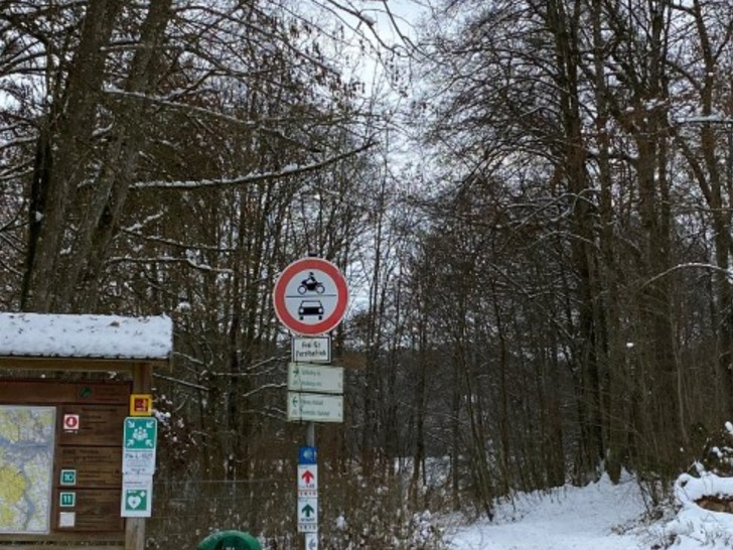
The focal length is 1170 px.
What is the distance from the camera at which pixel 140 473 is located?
26.0 ft

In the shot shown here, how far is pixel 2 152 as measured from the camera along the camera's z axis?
15.4 meters

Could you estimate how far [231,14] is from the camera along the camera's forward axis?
11.3 metres

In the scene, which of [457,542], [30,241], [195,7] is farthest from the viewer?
[457,542]

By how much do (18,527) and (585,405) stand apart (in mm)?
23250

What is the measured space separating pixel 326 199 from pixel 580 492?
29.9 ft

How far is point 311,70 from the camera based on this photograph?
11921 millimetres

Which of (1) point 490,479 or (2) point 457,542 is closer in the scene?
(2) point 457,542

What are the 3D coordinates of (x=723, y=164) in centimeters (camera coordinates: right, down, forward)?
(766, -236, 2499)

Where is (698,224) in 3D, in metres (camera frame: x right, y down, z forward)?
(7.80, -1.19, 27.35)

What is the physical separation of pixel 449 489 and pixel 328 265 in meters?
15.3

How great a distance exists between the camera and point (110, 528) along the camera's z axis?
8145mm

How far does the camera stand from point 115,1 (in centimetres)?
1022

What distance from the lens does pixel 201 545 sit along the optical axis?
8209mm

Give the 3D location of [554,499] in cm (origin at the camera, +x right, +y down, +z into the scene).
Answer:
(450, 536, 2770)

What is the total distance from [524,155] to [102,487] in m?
19.8

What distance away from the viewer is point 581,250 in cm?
2929

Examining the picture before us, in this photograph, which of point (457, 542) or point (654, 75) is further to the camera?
point (654, 75)

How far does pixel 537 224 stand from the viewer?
89.1 feet

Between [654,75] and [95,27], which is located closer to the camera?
[95,27]

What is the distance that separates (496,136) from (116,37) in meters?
14.3

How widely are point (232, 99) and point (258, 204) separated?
1061 centimetres

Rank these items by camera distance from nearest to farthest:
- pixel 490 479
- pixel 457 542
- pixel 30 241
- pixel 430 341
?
1. pixel 30 241
2. pixel 457 542
3. pixel 490 479
4. pixel 430 341
